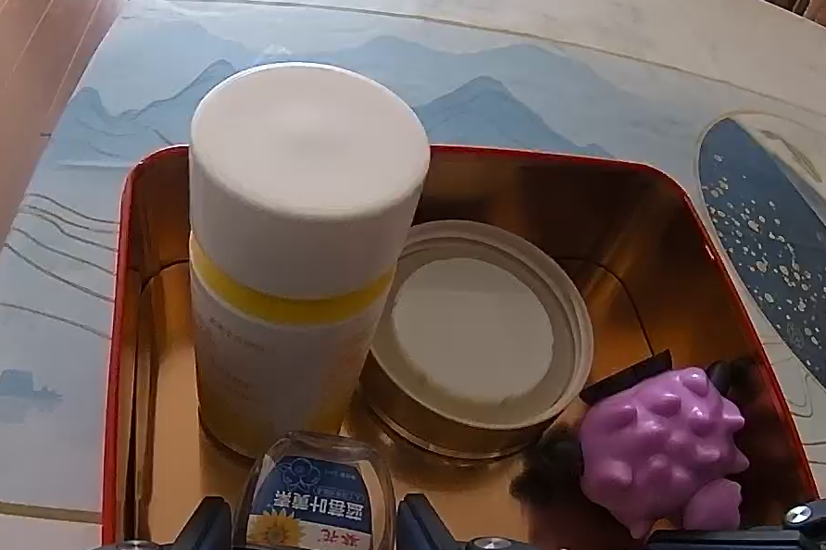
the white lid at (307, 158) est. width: 1.6 in
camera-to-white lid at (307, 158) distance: 4.7 in
